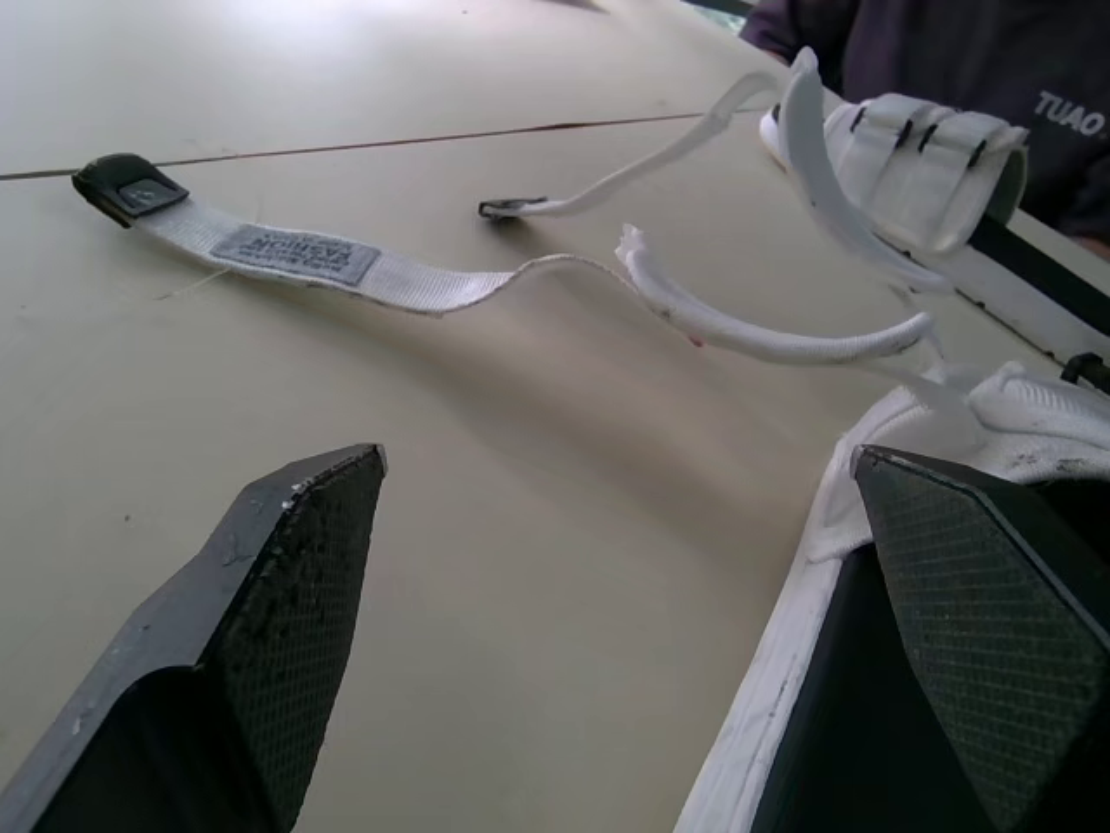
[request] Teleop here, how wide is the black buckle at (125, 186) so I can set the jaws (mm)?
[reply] Something like 21 mm.
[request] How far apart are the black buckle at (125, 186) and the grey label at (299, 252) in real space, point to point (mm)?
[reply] About 49 mm, straight-line.
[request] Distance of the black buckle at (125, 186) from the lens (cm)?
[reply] Looks like 18.2 cm.
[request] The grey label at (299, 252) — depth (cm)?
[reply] I'd say 18.6 cm.
